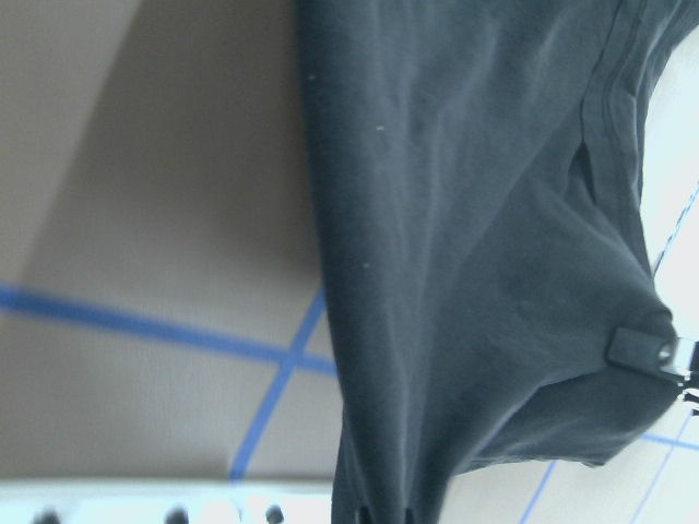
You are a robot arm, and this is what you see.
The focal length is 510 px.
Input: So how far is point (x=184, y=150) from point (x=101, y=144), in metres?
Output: 0.031 m
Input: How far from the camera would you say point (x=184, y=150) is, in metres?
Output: 0.209 m
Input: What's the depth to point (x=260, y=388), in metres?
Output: 0.273 m
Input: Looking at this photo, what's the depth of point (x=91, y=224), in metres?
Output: 0.200 m
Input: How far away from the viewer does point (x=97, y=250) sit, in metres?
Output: 0.205 m
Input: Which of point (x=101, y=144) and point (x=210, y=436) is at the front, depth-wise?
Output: point (x=101, y=144)
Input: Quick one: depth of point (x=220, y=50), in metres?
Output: 0.204 m
